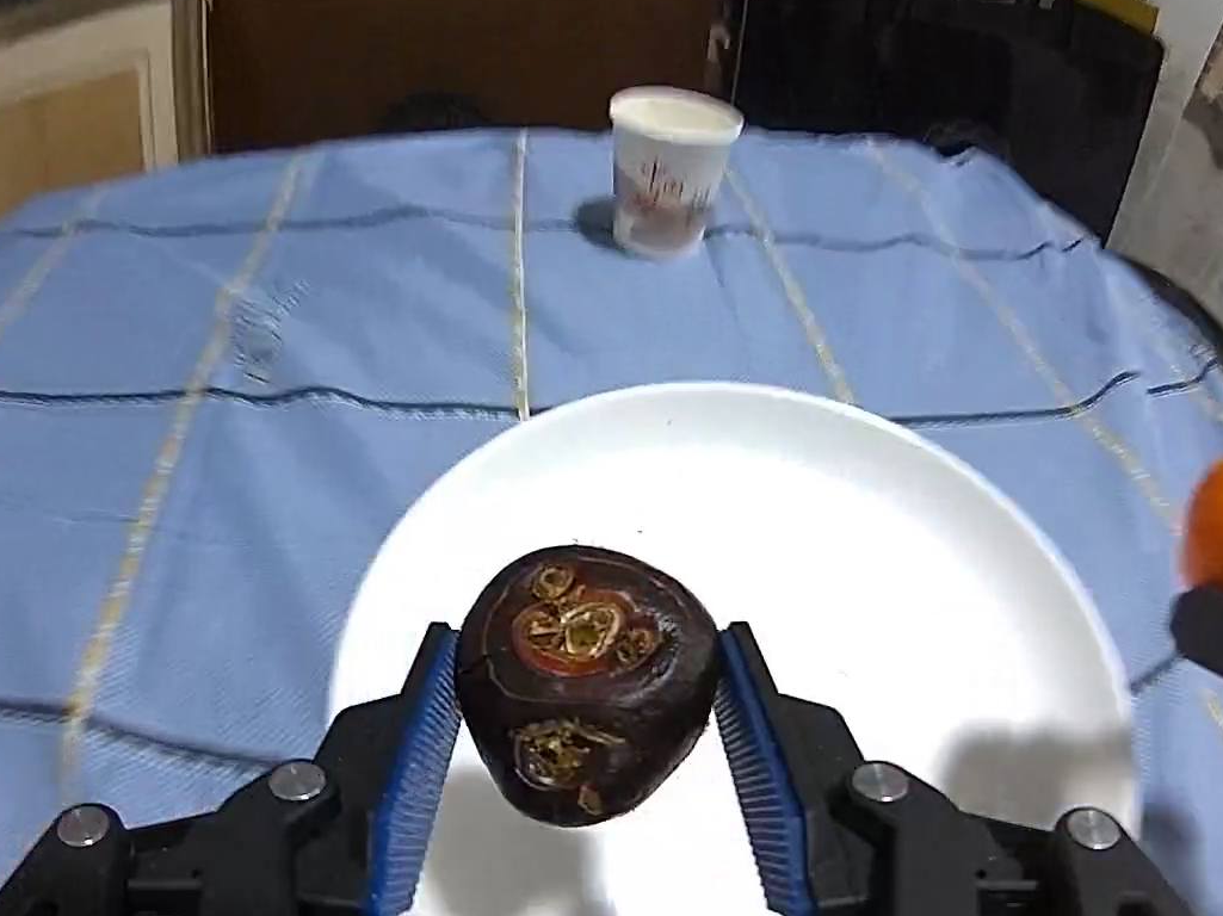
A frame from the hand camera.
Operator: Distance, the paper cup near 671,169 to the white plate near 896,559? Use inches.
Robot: 9.0 inches or so.
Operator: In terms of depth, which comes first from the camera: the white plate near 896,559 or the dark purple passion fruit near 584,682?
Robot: The nearer one is the dark purple passion fruit.
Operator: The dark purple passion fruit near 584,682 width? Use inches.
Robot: I'd say 1.6 inches.
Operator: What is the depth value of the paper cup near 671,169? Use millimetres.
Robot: 363 millimetres, roughly.
